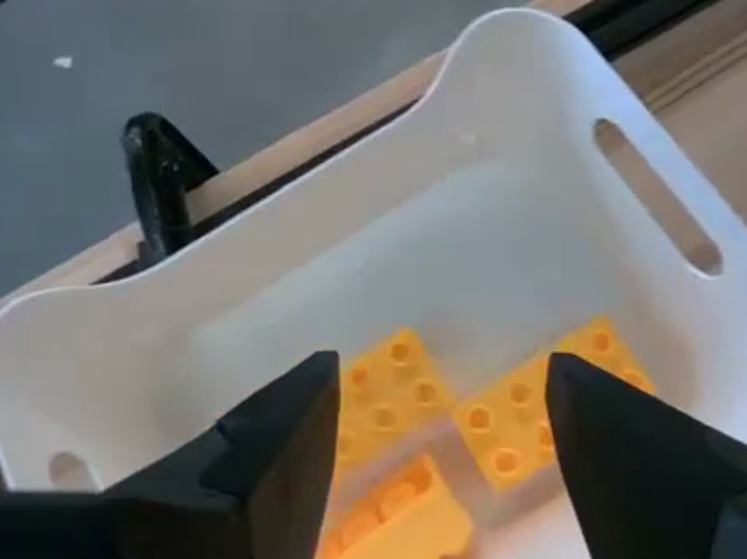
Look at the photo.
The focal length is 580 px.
Input: Quick one: is the white tray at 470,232 leftward of the tool tip? Answer yes or no.
Output: no
Input: How do I reposition the tool tip sideways and up or down so it's aimed at the yellow block at 405,527? Report lengths in m.
Output: left by 0.008 meters, then down by 0.084 meters
Input: Along the gripper's forward direction, how far do the fingertips have left to the white tray? Report lengths in m.
Output: around 0.130 meters
